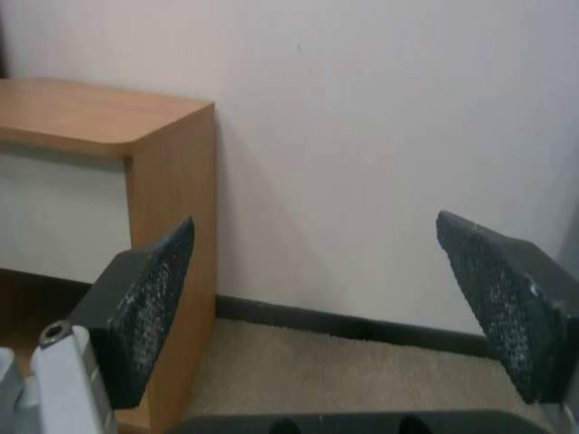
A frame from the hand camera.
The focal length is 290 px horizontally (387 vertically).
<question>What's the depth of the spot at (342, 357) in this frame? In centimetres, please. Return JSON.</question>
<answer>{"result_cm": 76.8}</answer>
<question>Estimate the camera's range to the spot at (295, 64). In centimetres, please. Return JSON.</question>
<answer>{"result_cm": 62.3}</answer>
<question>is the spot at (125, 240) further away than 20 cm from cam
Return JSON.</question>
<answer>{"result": true}</answer>
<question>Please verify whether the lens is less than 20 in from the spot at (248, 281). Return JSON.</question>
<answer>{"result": false}</answer>
